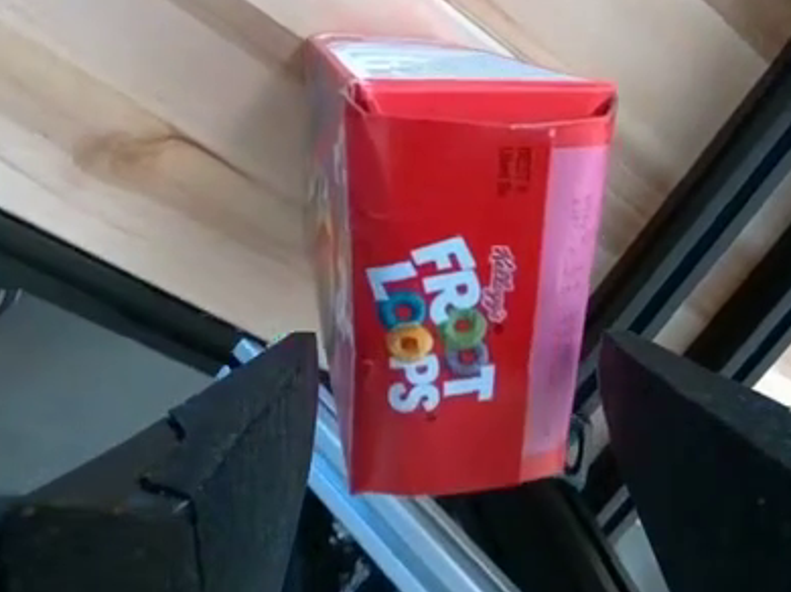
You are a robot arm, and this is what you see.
How far the fingers are from the red cereal box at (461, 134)?
0.037 m

